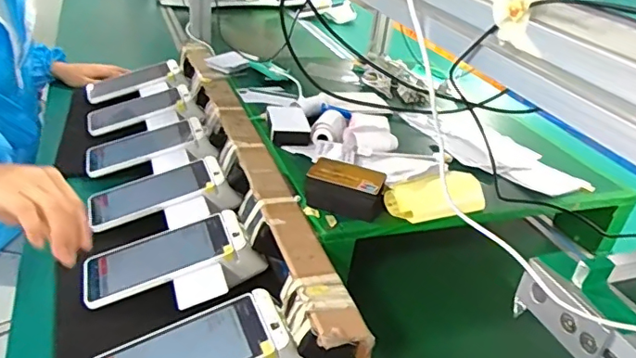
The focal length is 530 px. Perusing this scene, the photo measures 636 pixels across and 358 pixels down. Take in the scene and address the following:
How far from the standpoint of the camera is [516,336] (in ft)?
2.491

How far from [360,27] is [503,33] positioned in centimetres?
154.0

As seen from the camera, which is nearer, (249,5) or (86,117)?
(86,117)

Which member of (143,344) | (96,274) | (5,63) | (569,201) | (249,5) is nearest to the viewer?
(143,344)

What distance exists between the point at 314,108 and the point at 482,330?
41.6 centimetres

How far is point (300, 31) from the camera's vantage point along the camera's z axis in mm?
1712

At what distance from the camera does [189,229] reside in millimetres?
659

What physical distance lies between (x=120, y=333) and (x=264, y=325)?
14.8 centimetres

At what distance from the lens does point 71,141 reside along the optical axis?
90.5cm

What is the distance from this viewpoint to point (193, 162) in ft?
2.598

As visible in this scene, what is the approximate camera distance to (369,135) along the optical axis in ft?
2.496

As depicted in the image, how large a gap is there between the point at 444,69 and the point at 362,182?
500 mm

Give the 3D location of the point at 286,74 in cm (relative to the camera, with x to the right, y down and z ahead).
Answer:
(-5.6, -18.7, 95.2)

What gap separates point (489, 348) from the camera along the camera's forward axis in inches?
30.36

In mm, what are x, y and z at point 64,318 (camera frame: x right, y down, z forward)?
(-274, 151, 572)

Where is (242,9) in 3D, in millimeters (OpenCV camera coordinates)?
(-275, -615, 1926)

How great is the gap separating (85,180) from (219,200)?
0.229 m

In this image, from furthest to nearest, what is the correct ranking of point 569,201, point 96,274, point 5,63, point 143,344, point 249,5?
point 249,5
point 5,63
point 569,201
point 96,274
point 143,344

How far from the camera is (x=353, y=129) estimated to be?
76.3cm

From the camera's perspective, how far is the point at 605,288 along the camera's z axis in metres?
0.398

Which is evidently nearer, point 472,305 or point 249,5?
point 472,305

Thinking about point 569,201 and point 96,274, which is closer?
point 96,274

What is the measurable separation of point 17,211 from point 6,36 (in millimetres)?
583
